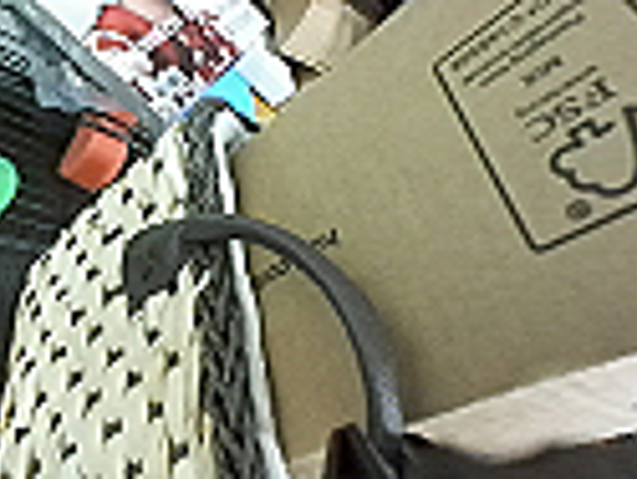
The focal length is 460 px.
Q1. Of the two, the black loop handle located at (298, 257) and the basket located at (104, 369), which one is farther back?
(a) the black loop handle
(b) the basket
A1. b

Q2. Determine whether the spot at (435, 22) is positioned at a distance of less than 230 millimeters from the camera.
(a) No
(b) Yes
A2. b

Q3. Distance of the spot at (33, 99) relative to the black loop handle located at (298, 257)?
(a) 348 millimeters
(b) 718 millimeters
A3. a

